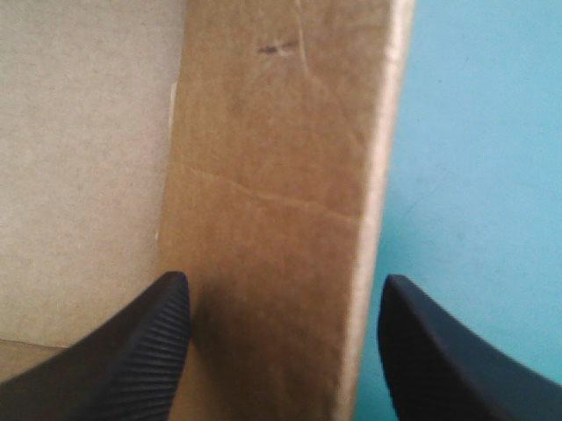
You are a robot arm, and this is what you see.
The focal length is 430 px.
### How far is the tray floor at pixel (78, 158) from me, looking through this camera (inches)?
approximately 7.2 inches

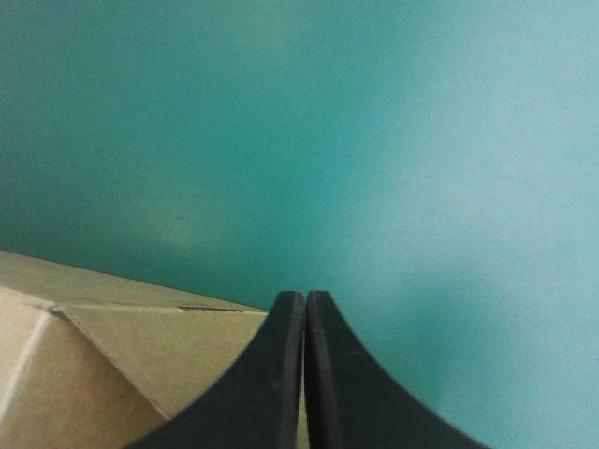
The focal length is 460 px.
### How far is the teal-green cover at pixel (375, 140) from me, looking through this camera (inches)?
approximately 11.5 inches

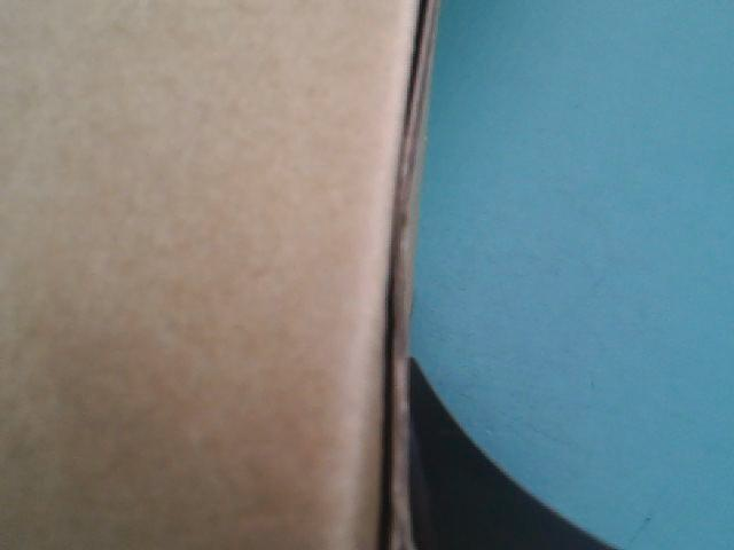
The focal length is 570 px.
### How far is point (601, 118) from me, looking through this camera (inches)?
approximately 10.8 inches

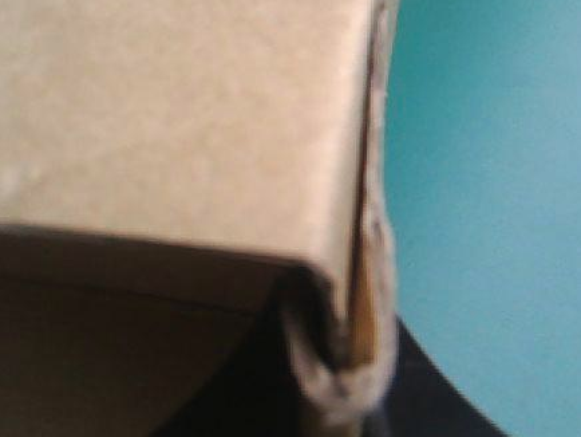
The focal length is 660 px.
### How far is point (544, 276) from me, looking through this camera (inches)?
approximately 10.4 inches

